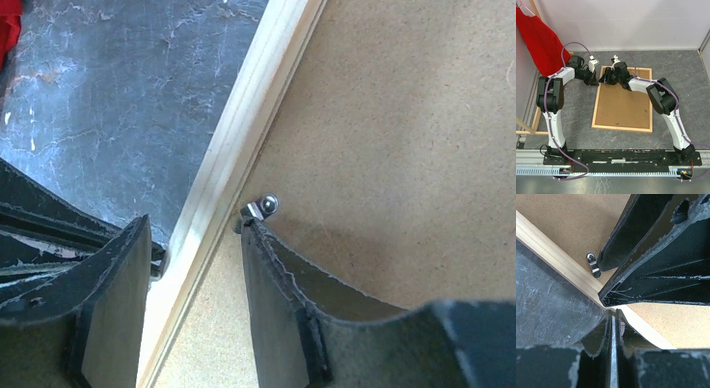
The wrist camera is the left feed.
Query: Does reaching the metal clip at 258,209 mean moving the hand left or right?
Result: right
